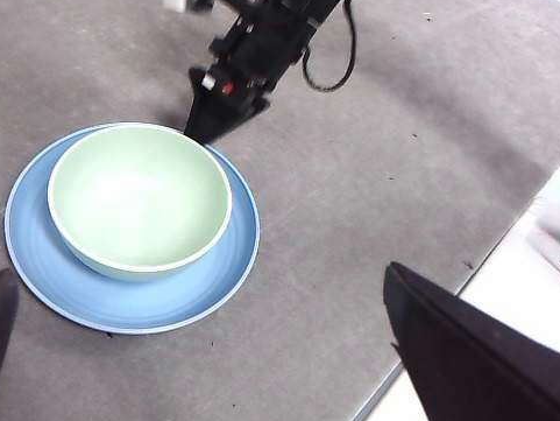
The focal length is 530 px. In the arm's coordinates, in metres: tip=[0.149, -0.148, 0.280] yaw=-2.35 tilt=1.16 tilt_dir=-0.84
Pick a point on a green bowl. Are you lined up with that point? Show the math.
Green bowl: at (139, 196)
Spot straight below the gripper: below the picture
Offset right in the picture ≈ -0.025 m
Offset up in the picture ≈ 0.238 m
Picture right, in the arm's axes = (cos(yaw), sin(yaw)) = (cos(-2.35), sin(-2.35)) = (-0.703, -0.711)
Picture up, in the arm's axes = (-sin(yaw), cos(yaw)) = (0.711, -0.703)
Move = offset right × picture right + offset up × picture up = -0.025 × (-0.703, -0.711) + 0.238 × (0.711, -0.703) = (0.187, -0.150) m
Goal = tip + move = (0.149, -0.148) + (0.187, -0.150) = (0.336, -0.298) m
Distance to move = √(0.187² + (-0.150)²) = 0.240 m
Lined up (within 0.02 m)? 0.240 ≥ 0.02, so no
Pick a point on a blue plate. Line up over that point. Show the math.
Blue plate: at (97, 301)
Spot straight below the gripper: below the picture
Offset right in the picture ≈ -0.047 m
Offset up in the picture ≈ 0.137 m
Picture right, in the arm's axes = (cos(yaw), sin(yaw)) = (cos(-2.35), sin(-2.35)) = (-0.703, -0.711)
Picture up, in the arm's axes = (-sin(yaw), cos(yaw)) = (0.711, -0.703)
Move = offset right × picture right + offset up × picture up = -0.047 × (-0.703, -0.711) + 0.137 × (0.711, -0.703) = (0.130, -0.063) m
Goal = tip + move = (0.149, -0.148) + (0.130, -0.063) = (0.279, -0.211) m
Distance to move = √(0.130² + (-0.063)²) = 0.144 m
Already lined up (within 0.02 m)? 0.144 ≥ 0.02, so no
